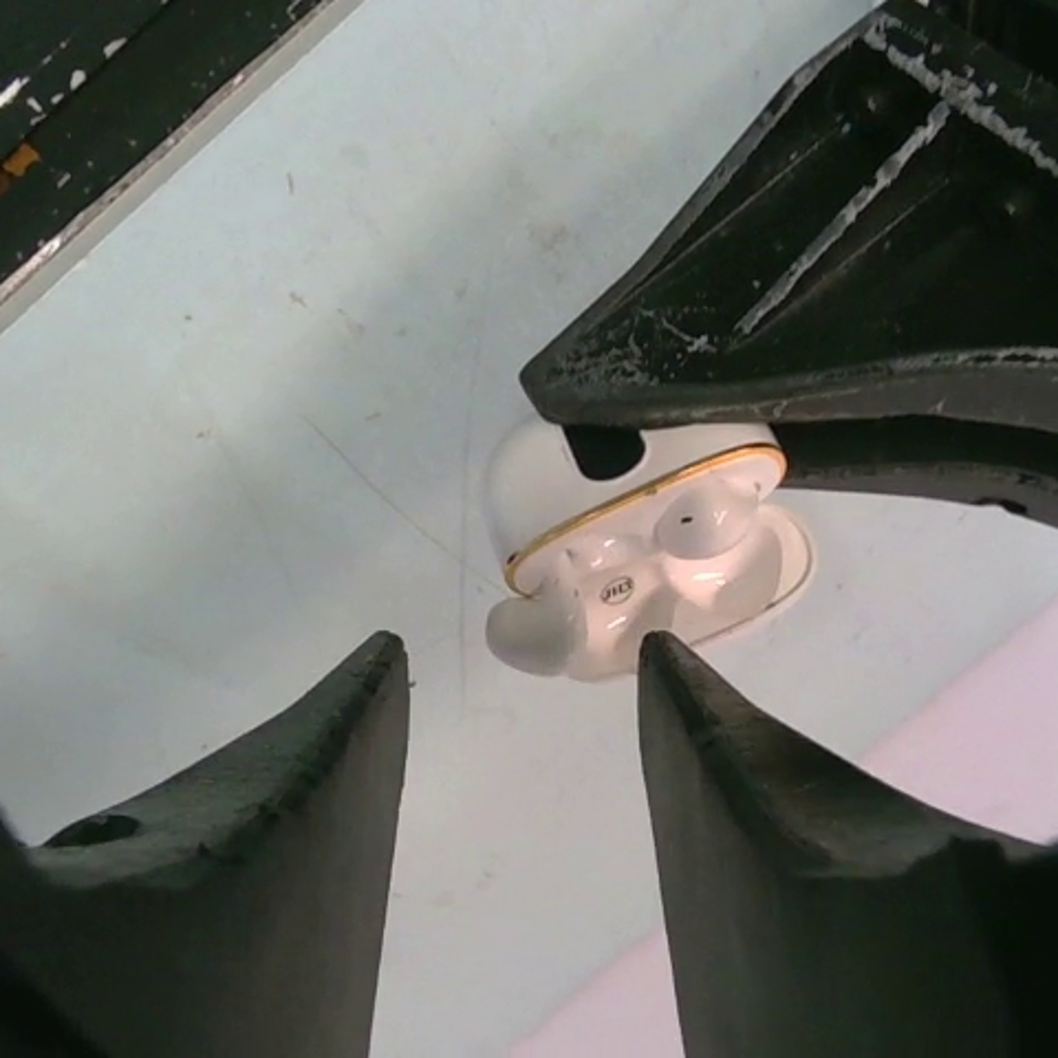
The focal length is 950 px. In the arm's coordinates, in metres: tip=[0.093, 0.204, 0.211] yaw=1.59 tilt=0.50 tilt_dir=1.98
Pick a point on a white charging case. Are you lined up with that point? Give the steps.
White charging case: pixel (596, 578)
Spot straight below the gripper: (218, 207)
Gap right in the image ≈ 0.021 m
Gap up in the image ≈ -0.005 m
Image right, in the arm's axes = (cos(yaw), sin(yaw)) = (cos(1.59), sin(1.59)) = (-0.019, 1.000)
Image up, in the arm's axes = (-sin(yaw), cos(yaw)) = (-1.000, -0.019)
Move = gap right · image right + gap up · image up = 0.021 · (-0.019, 1.000) + (-0.005) · (-1.000, -0.019) = (0.005, 0.021) m
Target = tip + move = (0.093, 0.204) + (0.005, 0.021) = (0.098, 0.225) m
Distance to move = √(0.005² + 0.021²) = 0.022 m
Lined up (within 0.02 m)? 0.022 ≥ 0.02, so no
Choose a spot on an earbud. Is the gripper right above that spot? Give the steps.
Earbud: pixel (706, 519)
Spot straight below the gripper: (218, 207)
Gap right in the image ≈ 0.037 m
Gap up in the image ≈ 0.008 m (as if seen from straight overhead; perspective puts the point's pixel below the landing spot)
Image right, in the arm's axes = (cos(yaw), sin(yaw)) = (cos(1.59), sin(1.59)) = (-0.019, 1.000)
Image up, in the arm's axes = (-sin(yaw), cos(yaw)) = (-1.000, -0.019)
Move = gap right · image right + gap up · image up = 0.037 · (-0.019, 1.000) + 0.008 · (-1.000, -0.019) = (-0.009, 0.037) m
Target = tip + move = (0.093, 0.204) + (-0.009, 0.037) = (0.084, 0.241) m
Distance to move = √((-0.009)² + 0.037²) = 0.038 m
Lined up (within 0.02 m)? 0.038 ≥ 0.02, so no
